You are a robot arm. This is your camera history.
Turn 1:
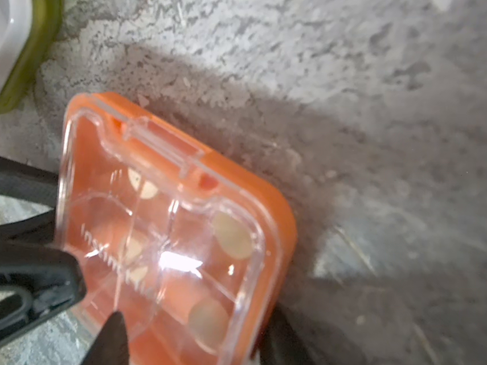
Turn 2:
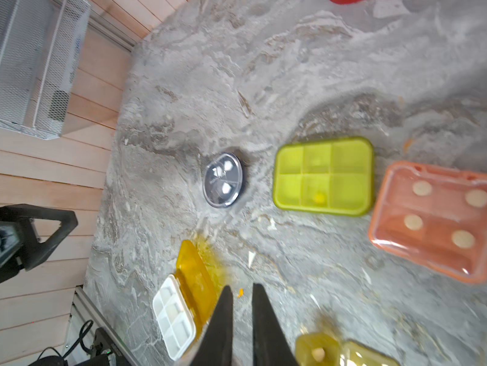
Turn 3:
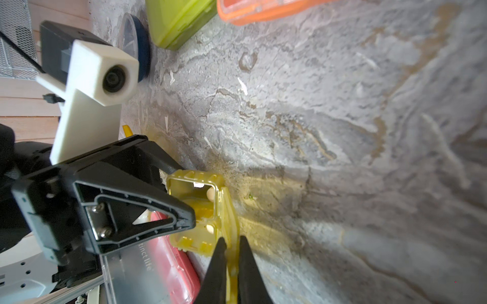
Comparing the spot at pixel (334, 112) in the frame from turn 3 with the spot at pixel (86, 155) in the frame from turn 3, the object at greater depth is the spot at pixel (86, 155) in the frame from turn 3.
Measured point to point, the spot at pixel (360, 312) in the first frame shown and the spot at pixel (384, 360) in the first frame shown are 10 millimetres apart.
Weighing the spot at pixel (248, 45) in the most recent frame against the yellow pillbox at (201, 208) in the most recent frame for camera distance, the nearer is the spot at pixel (248, 45) in the most recent frame.
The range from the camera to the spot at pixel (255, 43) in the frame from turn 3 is 98 millimetres.
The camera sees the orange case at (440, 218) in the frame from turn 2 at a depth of 150 millimetres.
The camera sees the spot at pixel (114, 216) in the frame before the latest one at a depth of 534 millimetres.
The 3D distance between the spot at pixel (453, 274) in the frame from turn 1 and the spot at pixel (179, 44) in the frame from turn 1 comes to 77 millimetres.
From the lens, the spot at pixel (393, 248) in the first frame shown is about 84 millimetres away.
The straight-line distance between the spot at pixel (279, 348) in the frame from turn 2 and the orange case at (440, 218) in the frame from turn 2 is 163 millimetres.
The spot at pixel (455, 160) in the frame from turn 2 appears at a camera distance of 161 millimetres.
